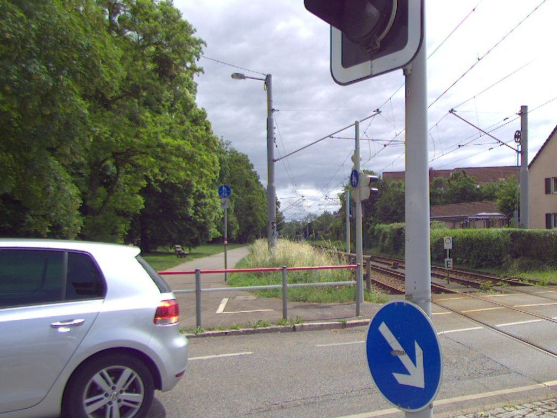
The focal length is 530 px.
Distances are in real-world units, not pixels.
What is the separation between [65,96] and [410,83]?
9.89 metres

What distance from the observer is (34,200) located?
15264mm

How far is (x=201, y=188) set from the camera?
39.8 metres

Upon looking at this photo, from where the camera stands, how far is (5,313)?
12.7ft

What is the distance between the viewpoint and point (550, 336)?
7584 millimetres

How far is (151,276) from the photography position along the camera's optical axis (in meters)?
4.34

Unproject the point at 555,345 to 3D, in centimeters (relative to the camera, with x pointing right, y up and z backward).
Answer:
(388, -183, -706)

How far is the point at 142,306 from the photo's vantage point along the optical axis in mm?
4301

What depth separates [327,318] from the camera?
957 cm

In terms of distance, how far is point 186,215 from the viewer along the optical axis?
39429 mm

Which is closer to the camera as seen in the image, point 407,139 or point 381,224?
point 407,139

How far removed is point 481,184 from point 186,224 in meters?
43.7

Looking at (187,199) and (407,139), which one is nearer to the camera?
(407,139)

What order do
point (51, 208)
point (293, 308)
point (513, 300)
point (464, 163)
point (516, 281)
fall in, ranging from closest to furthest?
point (293, 308) < point (513, 300) < point (51, 208) < point (516, 281) < point (464, 163)

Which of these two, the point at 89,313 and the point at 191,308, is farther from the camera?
the point at 191,308

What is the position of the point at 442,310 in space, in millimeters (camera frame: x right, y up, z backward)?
(3327, -1963, -10431)

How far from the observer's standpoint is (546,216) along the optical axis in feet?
139

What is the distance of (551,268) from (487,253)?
17.4 ft

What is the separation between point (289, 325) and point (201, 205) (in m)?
30.5

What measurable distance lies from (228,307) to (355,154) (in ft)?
14.5

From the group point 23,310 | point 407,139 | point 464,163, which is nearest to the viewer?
point 407,139

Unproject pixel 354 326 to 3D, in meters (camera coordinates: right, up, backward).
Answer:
(1.34, -1.98, -9.23)

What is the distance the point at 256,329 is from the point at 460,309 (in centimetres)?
442
